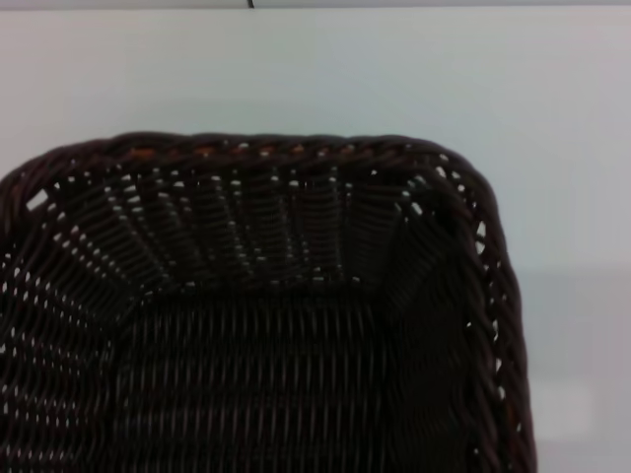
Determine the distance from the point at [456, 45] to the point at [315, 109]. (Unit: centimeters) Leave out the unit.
9.9
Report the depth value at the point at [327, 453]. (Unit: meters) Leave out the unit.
0.299
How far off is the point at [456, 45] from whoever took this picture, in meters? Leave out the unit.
0.383
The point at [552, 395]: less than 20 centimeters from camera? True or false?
False
